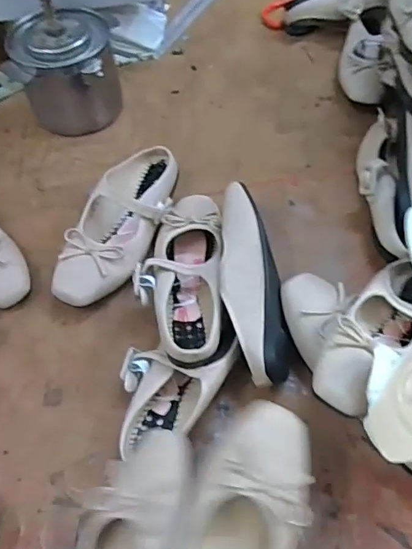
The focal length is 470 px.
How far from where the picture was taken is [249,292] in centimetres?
47.9

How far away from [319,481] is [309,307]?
0.554 feet

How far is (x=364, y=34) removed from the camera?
2.570 ft

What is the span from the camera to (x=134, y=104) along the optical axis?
0.75 meters

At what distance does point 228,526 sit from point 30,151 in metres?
0.57

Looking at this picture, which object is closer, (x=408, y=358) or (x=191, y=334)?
(x=408, y=358)

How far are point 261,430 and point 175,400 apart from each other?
5.50 inches

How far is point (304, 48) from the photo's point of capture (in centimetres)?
82.3

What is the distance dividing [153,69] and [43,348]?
0.52 m

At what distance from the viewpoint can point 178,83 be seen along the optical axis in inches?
30.91

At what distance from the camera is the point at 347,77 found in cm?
73.1

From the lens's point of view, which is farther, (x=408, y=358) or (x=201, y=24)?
(x=201, y=24)

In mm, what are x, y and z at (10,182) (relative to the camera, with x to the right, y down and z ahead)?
(-266, -124, 654)

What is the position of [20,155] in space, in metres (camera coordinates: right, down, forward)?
(-0.265, -0.170, 0.692)

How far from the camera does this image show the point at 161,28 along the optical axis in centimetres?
81.6

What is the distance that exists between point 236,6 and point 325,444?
80.4 centimetres

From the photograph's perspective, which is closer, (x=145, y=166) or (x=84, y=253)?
(x=84, y=253)

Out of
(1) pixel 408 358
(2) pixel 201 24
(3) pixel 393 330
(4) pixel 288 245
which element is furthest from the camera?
(2) pixel 201 24

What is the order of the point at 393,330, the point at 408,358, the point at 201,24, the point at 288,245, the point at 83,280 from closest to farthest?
the point at 408,358 → the point at 393,330 → the point at 83,280 → the point at 288,245 → the point at 201,24

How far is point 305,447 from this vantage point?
366 millimetres

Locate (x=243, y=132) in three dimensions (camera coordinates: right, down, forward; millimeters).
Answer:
(55, -206, 708)

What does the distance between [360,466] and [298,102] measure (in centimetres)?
54.9

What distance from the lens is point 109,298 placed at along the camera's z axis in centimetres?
55.5
